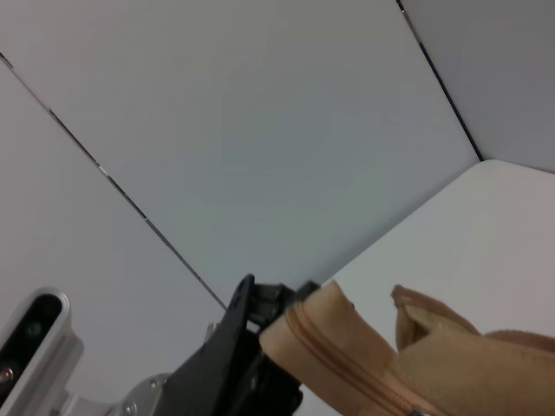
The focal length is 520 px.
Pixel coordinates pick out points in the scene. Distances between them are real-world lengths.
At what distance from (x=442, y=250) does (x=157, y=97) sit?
375mm

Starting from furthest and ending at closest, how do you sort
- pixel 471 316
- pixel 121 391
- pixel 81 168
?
pixel 121 391 → pixel 81 168 → pixel 471 316

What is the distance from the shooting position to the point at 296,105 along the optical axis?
25.92 inches

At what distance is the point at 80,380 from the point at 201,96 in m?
0.401

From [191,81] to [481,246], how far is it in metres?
0.377

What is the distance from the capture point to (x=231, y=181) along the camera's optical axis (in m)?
0.665

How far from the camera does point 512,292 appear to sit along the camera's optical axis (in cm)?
49.8

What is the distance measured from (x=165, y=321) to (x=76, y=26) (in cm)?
37.3

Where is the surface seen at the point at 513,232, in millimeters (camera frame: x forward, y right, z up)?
(564, 245, -25)

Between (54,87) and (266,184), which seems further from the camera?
(266,184)

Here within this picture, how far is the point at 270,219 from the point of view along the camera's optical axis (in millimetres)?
695

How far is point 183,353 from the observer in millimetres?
716

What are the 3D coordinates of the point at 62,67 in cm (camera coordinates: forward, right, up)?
(57.2, -23.8, 15.3)

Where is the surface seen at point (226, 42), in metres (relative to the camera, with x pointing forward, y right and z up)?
(0.613, -0.066, 0.193)

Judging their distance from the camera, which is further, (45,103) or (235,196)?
(235,196)

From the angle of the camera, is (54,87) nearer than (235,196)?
Yes

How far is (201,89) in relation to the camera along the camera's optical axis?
0.621 metres

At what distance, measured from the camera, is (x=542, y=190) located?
1.942 feet

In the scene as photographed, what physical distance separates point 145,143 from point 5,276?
22.7 centimetres

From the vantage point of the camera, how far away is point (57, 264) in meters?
0.635

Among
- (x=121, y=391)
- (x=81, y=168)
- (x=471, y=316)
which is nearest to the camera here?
(x=471, y=316)

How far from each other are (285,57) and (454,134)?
26.3cm

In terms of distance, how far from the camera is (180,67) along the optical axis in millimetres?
607
